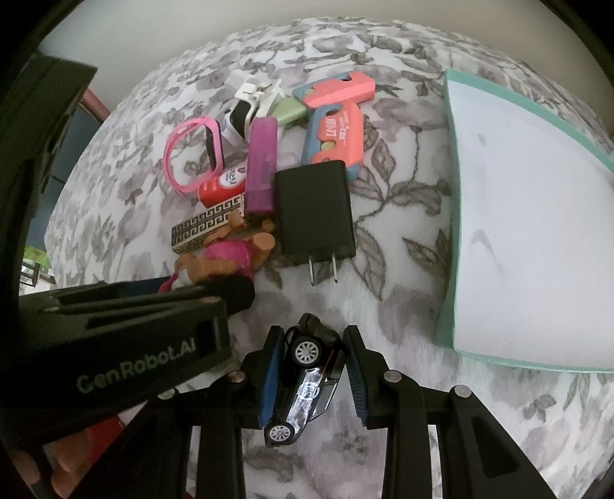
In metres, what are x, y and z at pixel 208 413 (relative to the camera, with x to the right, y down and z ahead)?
(-0.032, 0.045, 0.059)

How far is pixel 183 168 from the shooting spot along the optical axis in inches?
7.67

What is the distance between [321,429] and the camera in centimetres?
11.4

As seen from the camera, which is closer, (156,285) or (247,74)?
(156,285)

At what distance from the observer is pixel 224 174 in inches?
6.01

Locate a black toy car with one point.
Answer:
(303, 384)

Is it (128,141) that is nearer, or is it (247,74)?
(247,74)

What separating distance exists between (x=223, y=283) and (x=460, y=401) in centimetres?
11.1

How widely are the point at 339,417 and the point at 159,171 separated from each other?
283mm

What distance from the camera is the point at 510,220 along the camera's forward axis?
0.377ft

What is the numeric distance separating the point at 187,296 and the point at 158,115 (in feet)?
1.214

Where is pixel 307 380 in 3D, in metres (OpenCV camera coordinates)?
(-0.002, 0.049, 0.097)

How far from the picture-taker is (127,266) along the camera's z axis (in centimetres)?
18.0

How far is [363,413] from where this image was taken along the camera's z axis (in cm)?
6.8

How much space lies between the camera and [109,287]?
9.4 centimetres

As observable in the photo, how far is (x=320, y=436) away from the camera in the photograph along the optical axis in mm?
112

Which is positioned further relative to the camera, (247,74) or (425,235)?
(247,74)

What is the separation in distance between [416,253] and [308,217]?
0.066 meters
